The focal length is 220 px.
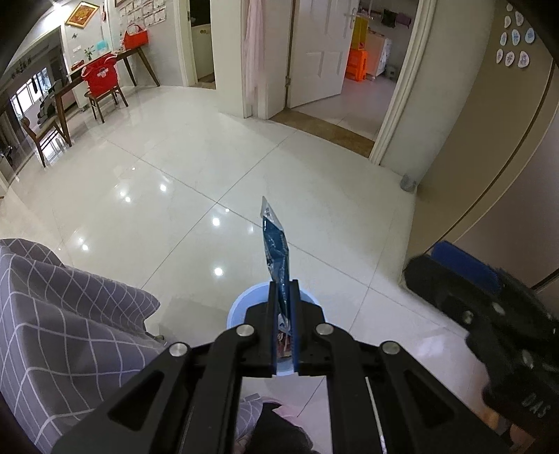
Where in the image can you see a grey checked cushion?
[63,314]

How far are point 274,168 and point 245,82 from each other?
2.220 feet

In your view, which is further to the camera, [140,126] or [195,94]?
[195,94]

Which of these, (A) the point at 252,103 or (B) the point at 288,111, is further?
(B) the point at 288,111

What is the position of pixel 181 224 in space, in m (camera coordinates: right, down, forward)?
(-0.456, -0.043, 0.897)

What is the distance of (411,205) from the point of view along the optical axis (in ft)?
3.452

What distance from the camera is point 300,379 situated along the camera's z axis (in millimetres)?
604

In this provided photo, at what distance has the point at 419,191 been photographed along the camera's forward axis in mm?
1071

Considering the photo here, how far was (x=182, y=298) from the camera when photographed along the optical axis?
0.727 metres

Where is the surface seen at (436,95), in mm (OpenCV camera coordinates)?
(753, -679, 680)

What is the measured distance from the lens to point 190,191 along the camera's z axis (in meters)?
1.001

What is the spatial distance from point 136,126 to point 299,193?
161.1 centimetres

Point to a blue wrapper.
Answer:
(276, 258)

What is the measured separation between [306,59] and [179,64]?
1.496 metres

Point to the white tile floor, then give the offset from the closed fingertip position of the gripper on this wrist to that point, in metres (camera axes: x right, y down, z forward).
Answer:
(175, 196), offset (-0.540, -0.226, 0.851)

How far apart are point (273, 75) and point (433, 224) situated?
4.321 feet

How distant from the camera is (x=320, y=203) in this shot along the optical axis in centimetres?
100.3

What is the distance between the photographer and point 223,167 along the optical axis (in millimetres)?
1105

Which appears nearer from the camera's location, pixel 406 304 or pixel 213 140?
pixel 406 304

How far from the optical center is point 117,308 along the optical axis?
28.1 centimetres
